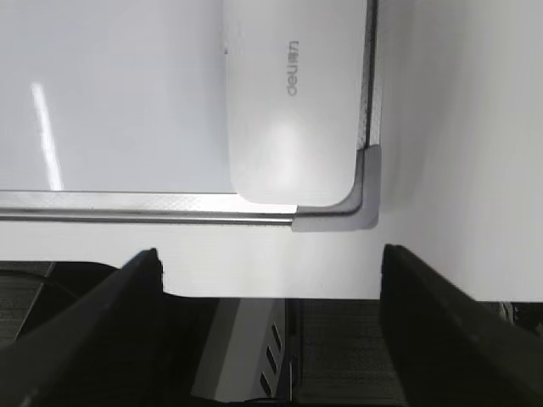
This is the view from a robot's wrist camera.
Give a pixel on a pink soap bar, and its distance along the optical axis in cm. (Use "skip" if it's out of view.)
skip
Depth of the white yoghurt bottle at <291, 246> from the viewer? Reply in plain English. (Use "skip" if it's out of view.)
skip
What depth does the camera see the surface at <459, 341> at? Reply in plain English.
Measured from the camera, the surface at <459, 341> is 7.5 centimetres away.
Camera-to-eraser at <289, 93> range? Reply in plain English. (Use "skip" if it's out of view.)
From the look of it, the eraser at <289, 93> is 21.0 centimetres from the camera.
